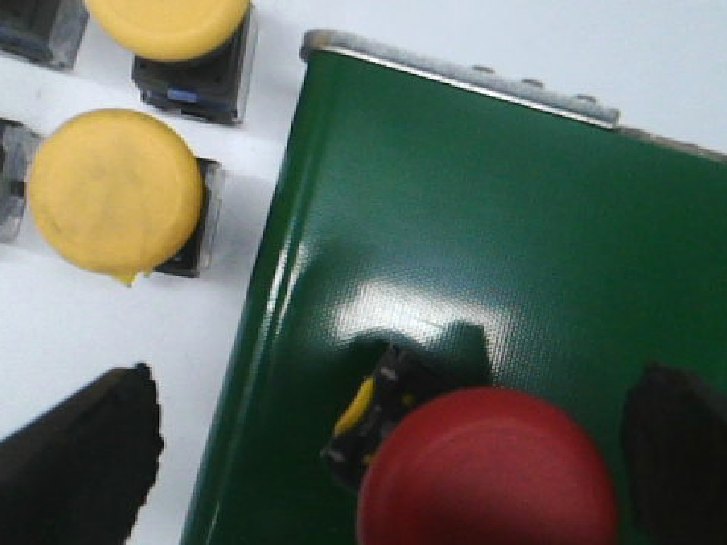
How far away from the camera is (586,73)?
259 millimetres

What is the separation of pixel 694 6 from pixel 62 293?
0.239m

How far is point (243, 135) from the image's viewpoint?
25.0 cm

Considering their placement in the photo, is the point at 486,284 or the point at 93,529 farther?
the point at 486,284

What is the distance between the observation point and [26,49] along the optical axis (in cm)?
22.5

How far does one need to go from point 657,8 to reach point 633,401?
198 millimetres

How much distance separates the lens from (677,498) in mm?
97

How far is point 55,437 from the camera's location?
3.45 inches

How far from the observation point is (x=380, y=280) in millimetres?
185

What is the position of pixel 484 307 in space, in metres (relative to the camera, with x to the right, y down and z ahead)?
(0.031, 0.009, 0.187)

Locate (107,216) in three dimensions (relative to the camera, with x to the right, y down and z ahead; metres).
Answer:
(-0.058, -0.013, 0.173)

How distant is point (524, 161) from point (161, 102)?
11.6 centimetres

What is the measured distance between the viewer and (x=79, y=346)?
0.802ft

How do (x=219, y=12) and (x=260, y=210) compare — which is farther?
(x=260, y=210)

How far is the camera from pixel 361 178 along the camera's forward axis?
0.605 ft

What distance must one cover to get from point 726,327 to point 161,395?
0.171 meters

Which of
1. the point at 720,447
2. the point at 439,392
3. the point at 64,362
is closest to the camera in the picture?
the point at 720,447

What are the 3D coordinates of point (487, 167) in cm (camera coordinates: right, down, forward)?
(3.2, -2.7, 18.6)

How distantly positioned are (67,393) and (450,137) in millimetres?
148

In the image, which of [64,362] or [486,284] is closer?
[486,284]

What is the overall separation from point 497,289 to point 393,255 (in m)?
0.028

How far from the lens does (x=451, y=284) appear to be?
0.186 meters

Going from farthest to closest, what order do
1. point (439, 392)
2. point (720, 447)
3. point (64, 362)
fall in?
1. point (64, 362)
2. point (439, 392)
3. point (720, 447)
